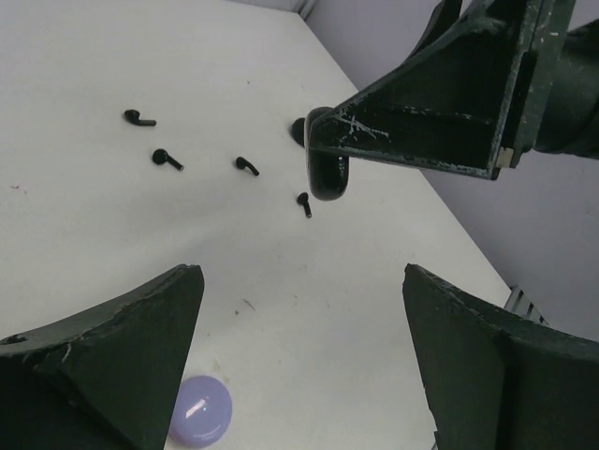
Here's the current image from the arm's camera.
Input: what depth is the spot at (347, 322) at
Output: 41.2 cm
Input: what depth is the spot at (296, 35) at
Output: 71.1 cm
Input: what depth is the spot at (413, 27) at
Output: 67.6 cm
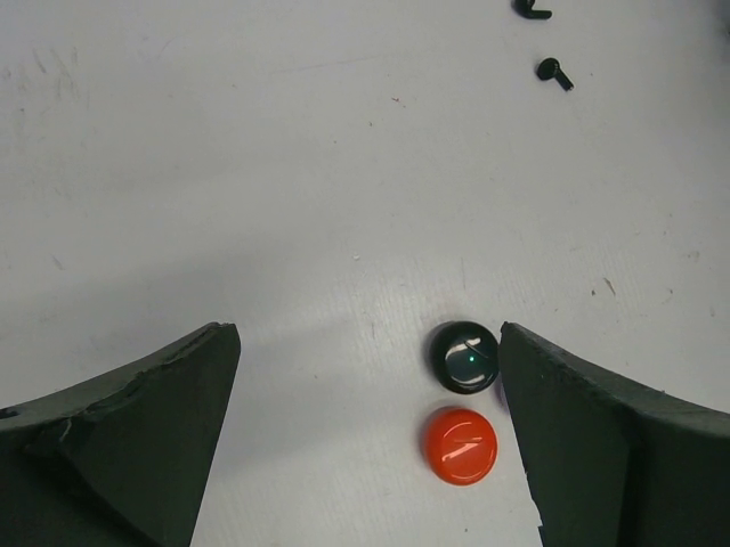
Input: what depth is the spot at (155, 340) at
Output: 27.5 cm
Input: what depth is the spot at (641, 354) at
Output: 34.5 cm
Input: what depth is the spot at (440, 258) at
Output: 31.9 cm
